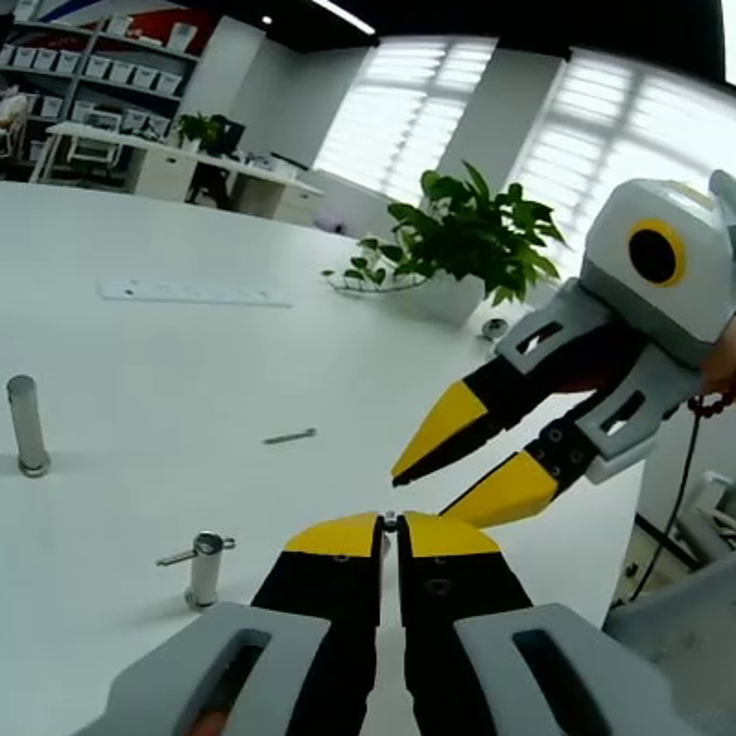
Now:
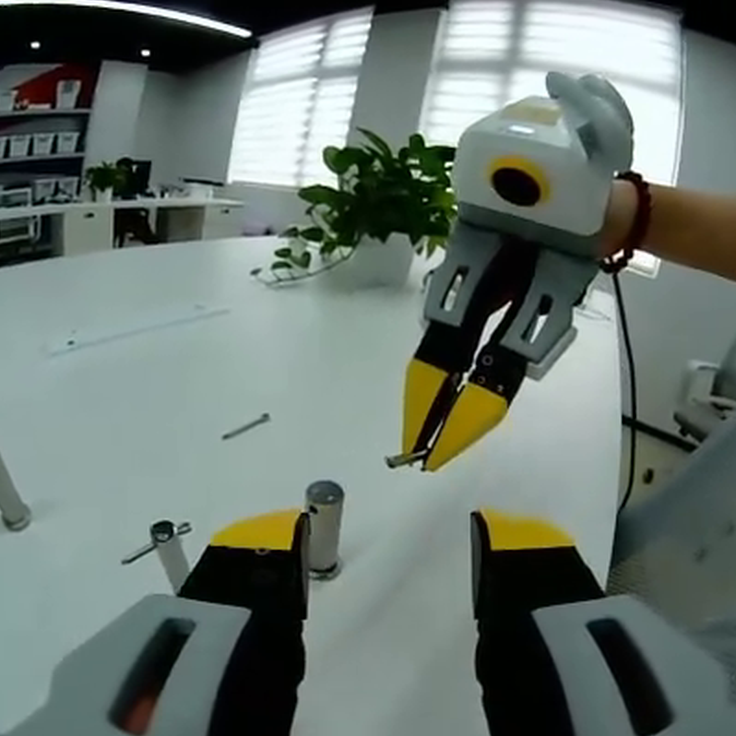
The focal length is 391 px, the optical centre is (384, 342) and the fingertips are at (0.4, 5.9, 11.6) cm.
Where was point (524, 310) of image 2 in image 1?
[612, 399]
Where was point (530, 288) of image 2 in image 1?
[625, 379]
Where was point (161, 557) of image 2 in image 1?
[194, 570]
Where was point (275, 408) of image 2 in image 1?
[321, 424]
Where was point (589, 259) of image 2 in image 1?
[694, 371]
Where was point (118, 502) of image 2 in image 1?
[148, 481]
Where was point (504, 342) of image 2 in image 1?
[579, 423]
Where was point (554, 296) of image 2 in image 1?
[647, 396]
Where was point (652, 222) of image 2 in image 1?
out of view
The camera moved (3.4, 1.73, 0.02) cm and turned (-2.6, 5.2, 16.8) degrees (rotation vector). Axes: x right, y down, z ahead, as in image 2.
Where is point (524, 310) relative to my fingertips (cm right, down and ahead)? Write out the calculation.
Same point in image 1: (612, 399)
Lens distortion: too large to triangulate
Estimated depth ≈ 17.4 cm
Right of the camera ≈ 6.5 cm
Down from the camera ≈ -1.5 cm
From the fingertips = (right, down, depth) − fingertips = (6.5, -1.5, 17.4) − (0.4, 5.9, 11.6) = (6.1, -7.4, 5.8) cm
Between the fingers? no
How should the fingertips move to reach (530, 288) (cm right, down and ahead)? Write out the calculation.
Same point in image 1: (625, 379)
Lens distortion: too large to triangulate
Estimated depth ≈ 17.8 cm
Right of the camera ≈ 7.0 cm
Down from the camera ≈ -2.6 cm
From the fingertips = (right, down, depth) − fingertips = (7.0, -2.6, 17.8) − (0.4, 5.9, 11.6) = (6.6, -8.5, 6.2) cm
Between the fingers? no
